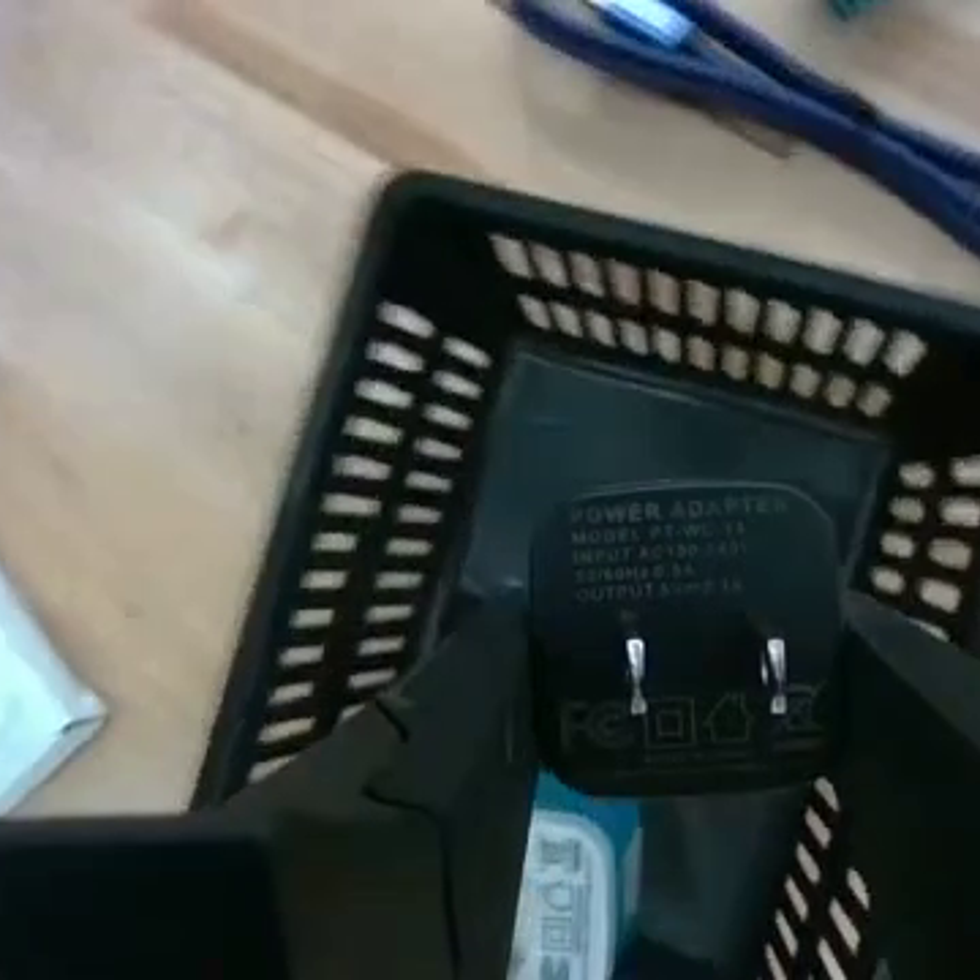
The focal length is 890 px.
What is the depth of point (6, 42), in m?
0.221
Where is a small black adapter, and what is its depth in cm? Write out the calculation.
Position in the image: (684, 570)
Endpoints: (681, 482), (693, 792)
Apparent size = sqrt((693 - 681)**2 + (792 - 482)**2) = 310 px
Actual size ~ 3.1 cm
Depth = focal length * actual size / apparent size = 890 * 3.1 / 310 = 8.9 cm
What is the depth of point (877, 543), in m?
0.180
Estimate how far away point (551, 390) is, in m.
0.195
